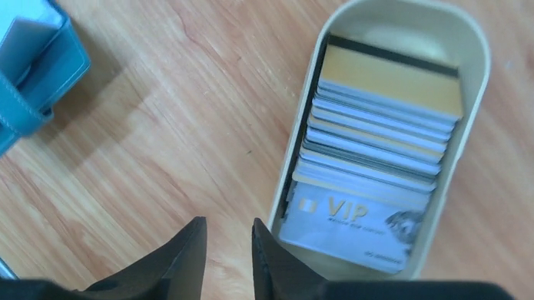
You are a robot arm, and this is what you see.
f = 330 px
Which sideways error, left or right from the camera's view, does the wallet at 4,80 have when the gripper is the reference?
left
To line up the gripper with the wallet at 4,80, which way, left or right, should the wallet at 4,80 be moved in the camera's view?
right
Nudging the cream oval tray at 426,30 so it sits nearer the image's vertical centre line means moving it which way, right or left?
left
